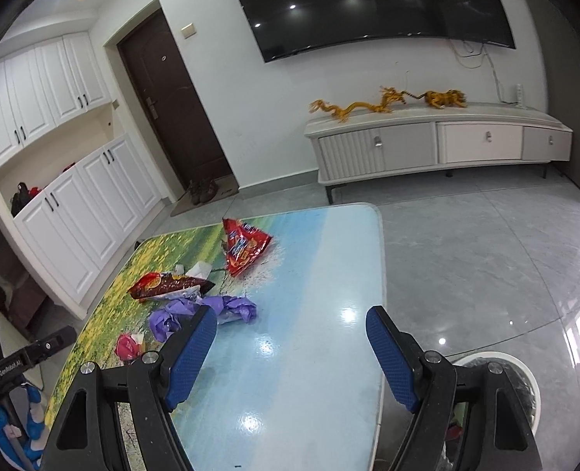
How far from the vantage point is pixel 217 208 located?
1.756m

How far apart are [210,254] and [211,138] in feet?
6.599

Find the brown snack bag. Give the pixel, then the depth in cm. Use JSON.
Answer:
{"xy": [167, 284], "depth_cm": 27.9}

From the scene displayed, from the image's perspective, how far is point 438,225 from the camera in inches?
35.26

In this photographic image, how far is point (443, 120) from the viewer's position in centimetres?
86.3

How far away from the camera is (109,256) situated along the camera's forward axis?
1579 millimetres

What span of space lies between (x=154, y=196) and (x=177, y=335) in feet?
8.385

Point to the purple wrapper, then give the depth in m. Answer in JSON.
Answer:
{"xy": [228, 308], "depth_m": 0.257}

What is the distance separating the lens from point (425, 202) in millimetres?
1036

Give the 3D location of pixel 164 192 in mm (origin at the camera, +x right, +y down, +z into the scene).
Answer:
(-1324, -469, 2247)

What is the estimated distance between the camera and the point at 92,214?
1455mm

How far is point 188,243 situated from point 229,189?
156.6cm

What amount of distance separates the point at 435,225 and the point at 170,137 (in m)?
2.415

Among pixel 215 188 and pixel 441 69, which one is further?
pixel 215 188

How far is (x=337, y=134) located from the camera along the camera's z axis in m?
1.017

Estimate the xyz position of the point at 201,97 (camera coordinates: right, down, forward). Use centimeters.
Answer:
(-55.4, -87.7, 124.8)

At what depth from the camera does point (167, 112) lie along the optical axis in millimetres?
1919

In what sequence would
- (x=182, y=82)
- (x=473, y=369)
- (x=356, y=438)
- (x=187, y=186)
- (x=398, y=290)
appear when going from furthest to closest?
(x=187, y=186) → (x=182, y=82) → (x=398, y=290) → (x=356, y=438) → (x=473, y=369)

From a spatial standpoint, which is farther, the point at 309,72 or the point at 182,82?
the point at 182,82

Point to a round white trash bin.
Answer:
[521,385]
